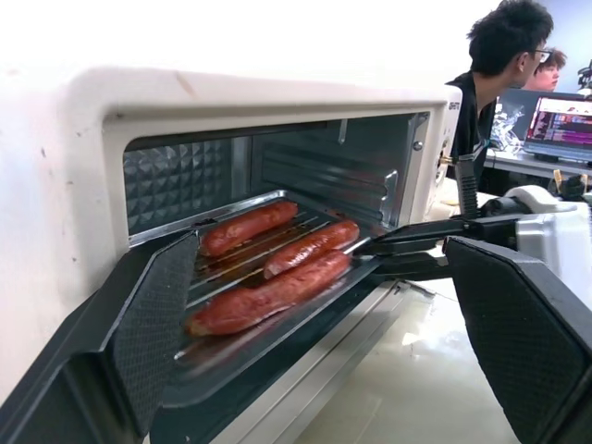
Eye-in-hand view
1. Point x=323, y=301 is how far from the camera (inches)? Round it.
Approx. 10 inches.
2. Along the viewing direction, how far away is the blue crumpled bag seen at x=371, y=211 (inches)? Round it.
I don't see any blue crumpled bag in this image.
3. Quick sanity check: the sausage tray seen at x=264, y=337 more than 3 inches out from the camera?
Yep.
4. Find the distance between point x=257, y=147 and the camera. (in inches) Round it.
Approx. 17 inches.
